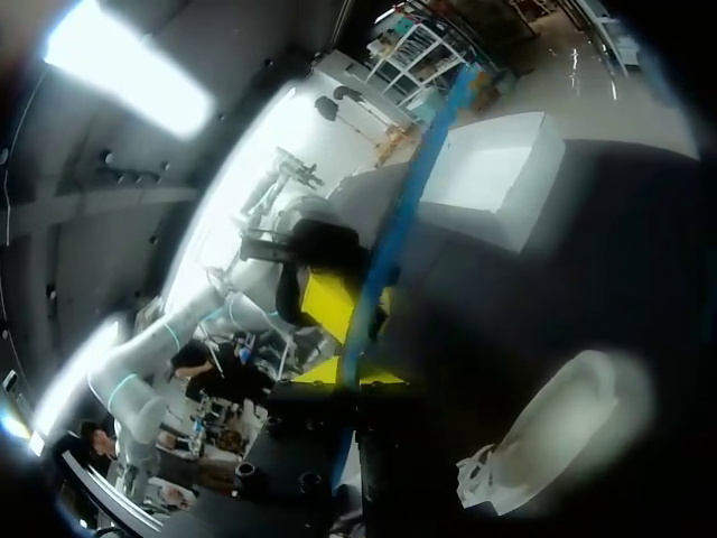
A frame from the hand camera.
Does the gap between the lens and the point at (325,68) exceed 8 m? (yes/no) no
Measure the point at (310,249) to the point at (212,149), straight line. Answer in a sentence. The actual distance between the point at (310,249) and the point at (212,149) is close to 4.65 m.
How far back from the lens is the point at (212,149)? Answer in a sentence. Along the camera's viewing axis, the point at (212,149) is 3.40 m out.
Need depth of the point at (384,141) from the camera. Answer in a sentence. Looking through the camera, the point at (384,141) is about 4.25 m away.
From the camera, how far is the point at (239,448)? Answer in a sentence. In camera coordinates, the point at (239,448) has a depth of 2.82 m.
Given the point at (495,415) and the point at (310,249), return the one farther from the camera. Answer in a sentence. Looking at the point at (495,415) and the point at (310,249), the one further back is the point at (495,415).
